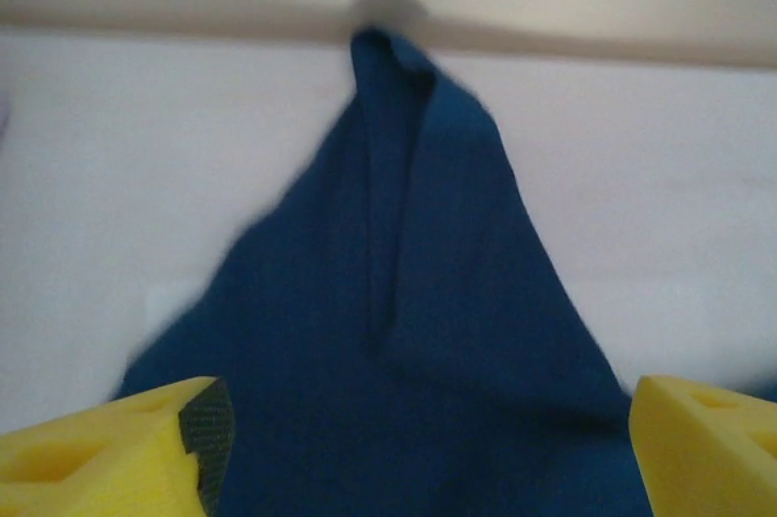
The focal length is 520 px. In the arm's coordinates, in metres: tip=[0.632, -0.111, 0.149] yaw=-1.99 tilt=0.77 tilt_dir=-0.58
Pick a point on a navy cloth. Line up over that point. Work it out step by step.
Navy cloth: at (414, 369)
Going straight down, the gripper lands at: (385, 390)
Offset right in the picture ≈ 0.012 m
Offset up in the picture ≈ 0.008 m
Picture right, in the arm's axes = (cos(yaw), sin(yaw)) = (cos(-1.99), sin(-1.99)) = (-0.407, -0.913)
Picture up, in the arm's axes = (-sin(yaw), cos(yaw)) = (0.913, -0.407)
Move = offset right × picture right + offset up × picture up = 0.012 × (-0.407, -0.913) + 0.008 × (0.913, -0.407) = (0.002, -0.014) m
Goal = tip + move = (0.632, -0.111) + (0.002, -0.014) = (0.634, -0.125) m
Length of the move = √(0.002² + (-0.014)²) = 0.014 m
Lined up before the move (within 0.02 m)? 0.014 < 0.02, so yes
